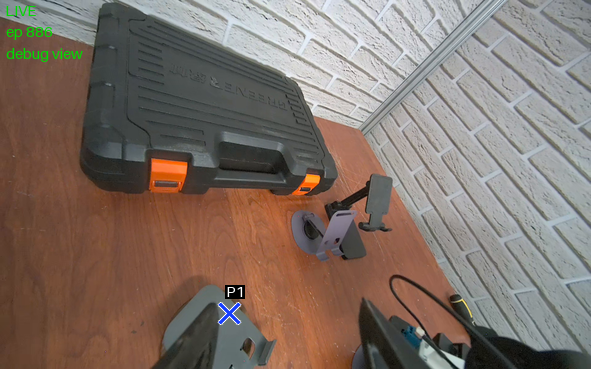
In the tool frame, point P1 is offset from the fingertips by 6.8cm to the left, 12.9cm down and 8.5cm forward.
